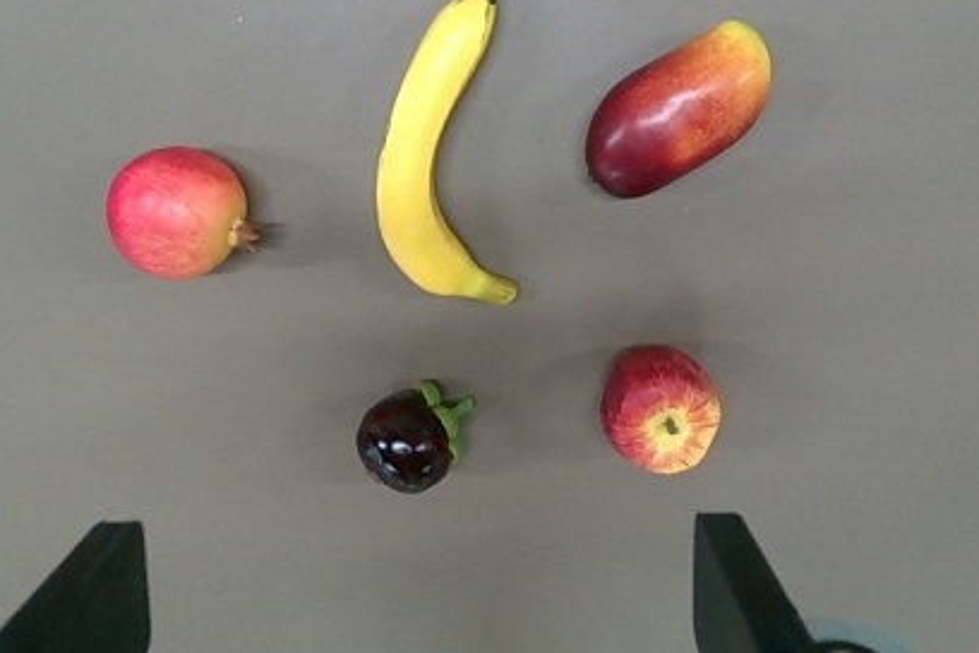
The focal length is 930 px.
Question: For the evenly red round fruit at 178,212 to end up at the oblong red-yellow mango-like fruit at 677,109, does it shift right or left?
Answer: right

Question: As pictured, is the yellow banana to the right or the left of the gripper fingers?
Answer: left

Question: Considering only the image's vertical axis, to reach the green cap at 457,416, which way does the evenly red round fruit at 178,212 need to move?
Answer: down

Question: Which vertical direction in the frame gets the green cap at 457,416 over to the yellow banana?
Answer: up

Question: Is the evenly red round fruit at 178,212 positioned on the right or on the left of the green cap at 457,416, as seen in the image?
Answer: left

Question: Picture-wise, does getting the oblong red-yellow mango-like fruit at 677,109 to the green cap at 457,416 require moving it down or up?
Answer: down

